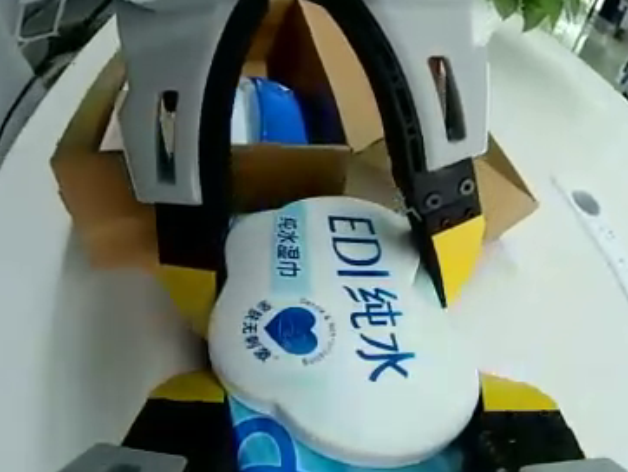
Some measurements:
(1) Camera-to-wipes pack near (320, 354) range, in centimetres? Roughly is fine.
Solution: Approx. 9 cm
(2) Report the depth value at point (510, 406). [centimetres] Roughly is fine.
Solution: Approx. 8 cm
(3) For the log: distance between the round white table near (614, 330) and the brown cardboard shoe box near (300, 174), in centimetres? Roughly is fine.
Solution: Approx. 28 cm
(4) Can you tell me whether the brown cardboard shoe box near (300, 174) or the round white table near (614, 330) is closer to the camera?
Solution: The brown cardboard shoe box
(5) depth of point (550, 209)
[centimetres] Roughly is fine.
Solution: Approx. 31 cm
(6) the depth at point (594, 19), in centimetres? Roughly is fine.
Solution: Approx. 391 cm
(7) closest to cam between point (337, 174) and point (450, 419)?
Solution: Point (450, 419)
